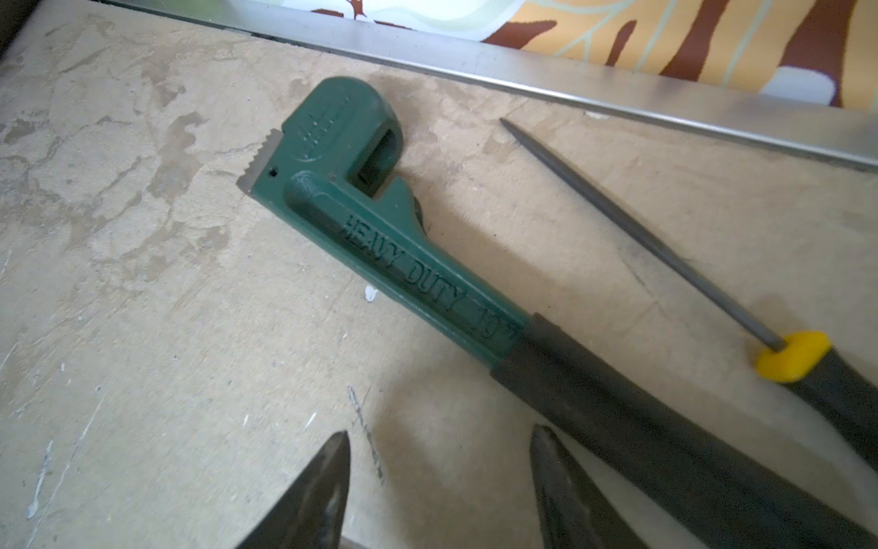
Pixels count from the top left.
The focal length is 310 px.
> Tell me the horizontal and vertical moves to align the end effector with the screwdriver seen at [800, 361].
right 9.6 cm and up 3.2 cm
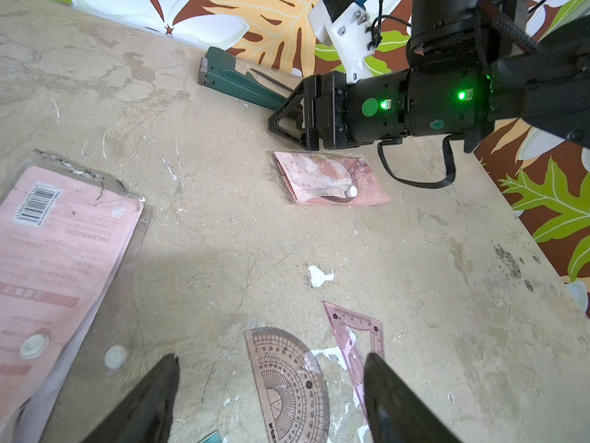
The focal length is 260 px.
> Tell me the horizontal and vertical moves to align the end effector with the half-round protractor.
right 1.1 cm and down 9.9 cm
